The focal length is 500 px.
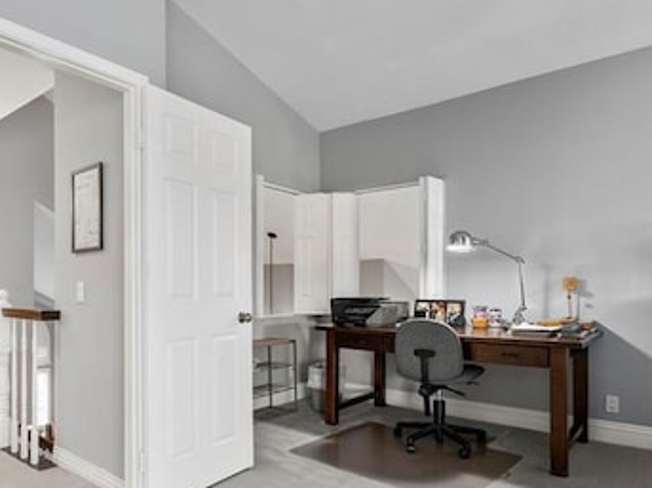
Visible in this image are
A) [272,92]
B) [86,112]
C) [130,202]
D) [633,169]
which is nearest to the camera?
[130,202]

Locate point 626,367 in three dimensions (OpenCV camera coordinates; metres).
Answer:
(1.97, 0.85, 3.55)

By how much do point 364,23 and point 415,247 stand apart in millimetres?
1775

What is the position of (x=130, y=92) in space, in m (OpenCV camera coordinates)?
(-0.92, -0.70, 2.33)

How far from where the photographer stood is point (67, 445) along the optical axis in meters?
2.63

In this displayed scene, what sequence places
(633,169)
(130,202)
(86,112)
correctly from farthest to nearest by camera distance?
1. (633,169)
2. (86,112)
3. (130,202)

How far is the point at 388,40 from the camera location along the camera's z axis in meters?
3.88

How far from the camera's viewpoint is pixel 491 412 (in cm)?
396

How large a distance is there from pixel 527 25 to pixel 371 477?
301cm

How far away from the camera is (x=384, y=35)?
3.82m

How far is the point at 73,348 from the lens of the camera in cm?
264

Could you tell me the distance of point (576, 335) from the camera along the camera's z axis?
10.5 ft

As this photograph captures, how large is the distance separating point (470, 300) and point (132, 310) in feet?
9.15

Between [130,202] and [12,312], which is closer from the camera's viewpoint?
[130,202]

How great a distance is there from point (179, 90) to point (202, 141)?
1.19m

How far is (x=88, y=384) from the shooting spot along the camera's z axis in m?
2.53

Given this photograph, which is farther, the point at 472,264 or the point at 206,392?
the point at 472,264

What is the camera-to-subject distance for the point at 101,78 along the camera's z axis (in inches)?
87.7

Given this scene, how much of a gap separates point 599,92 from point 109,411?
3768 mm

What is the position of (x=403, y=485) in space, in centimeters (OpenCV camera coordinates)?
(41, 132, 265)

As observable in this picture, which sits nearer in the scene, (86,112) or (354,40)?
(86,112)

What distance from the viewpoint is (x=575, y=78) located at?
3918mm

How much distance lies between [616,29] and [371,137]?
190 centimetres
